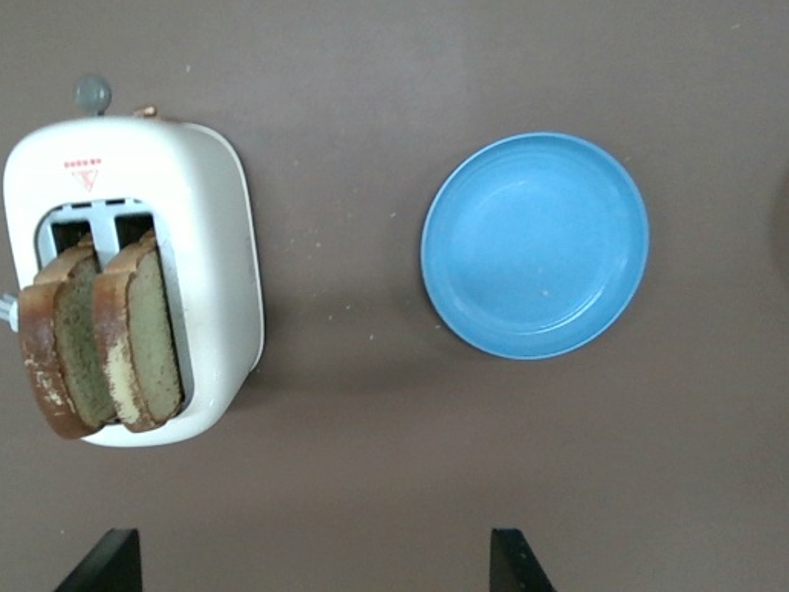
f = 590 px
sideways offset the blue plate at column 534, row 243 vs gripper
(in cm)
=> Right: 17.1 centimetres
Please report the left/right offset of the white toaster at column 205, row 250 from the gripper. (in cm)
=> Left: 8.8 centimetres
What's the image-vertical offset of the white toaster at column 205, row 250 from the gripper's line in the wrist camera? (in cm)
=> Up: 8.6 centimetres
Moving forward 40 centimetres along where it's aimed, does the hand stay short of the white toaster at column 205, row 250?
=> No
